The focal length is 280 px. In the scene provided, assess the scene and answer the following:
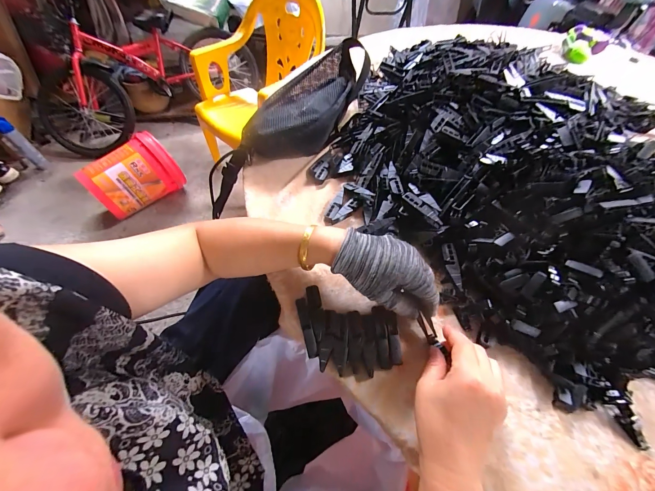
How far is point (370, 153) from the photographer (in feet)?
1.491

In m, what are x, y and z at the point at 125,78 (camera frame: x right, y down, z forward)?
(-1.135, -0.939, 1.546)

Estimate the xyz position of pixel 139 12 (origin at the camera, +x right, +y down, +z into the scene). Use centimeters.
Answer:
(-101.6, -125.7, 148.7)

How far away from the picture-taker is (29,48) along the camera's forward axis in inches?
53.49

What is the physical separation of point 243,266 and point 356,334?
0.163 metres

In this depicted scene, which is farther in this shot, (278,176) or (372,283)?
(278,176)

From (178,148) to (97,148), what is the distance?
405 mm

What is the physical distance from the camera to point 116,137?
5.164ft

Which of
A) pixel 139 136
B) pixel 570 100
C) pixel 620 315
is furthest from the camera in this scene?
pixel 139 136

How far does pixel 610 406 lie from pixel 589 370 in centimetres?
3.9

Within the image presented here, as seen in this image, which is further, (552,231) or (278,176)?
(278,176)

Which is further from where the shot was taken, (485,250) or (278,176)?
(278,176)

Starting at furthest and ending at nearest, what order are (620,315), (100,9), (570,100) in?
1. (100,9)
2. (570,100)
3. (620,315)

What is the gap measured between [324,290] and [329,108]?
30.4cm

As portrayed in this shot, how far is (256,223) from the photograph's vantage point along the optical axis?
1.137 feet

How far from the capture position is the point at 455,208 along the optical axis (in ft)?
1.171

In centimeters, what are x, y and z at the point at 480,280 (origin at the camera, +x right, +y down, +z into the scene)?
(18.5, 4.2, 33.3)

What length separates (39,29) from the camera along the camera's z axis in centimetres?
129.4

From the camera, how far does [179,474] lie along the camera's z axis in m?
0.267

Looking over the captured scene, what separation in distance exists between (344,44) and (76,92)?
1.722 m

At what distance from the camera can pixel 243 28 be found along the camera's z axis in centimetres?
118.8

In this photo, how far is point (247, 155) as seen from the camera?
46.9 centimetres

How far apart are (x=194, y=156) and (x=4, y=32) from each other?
2.920 ft
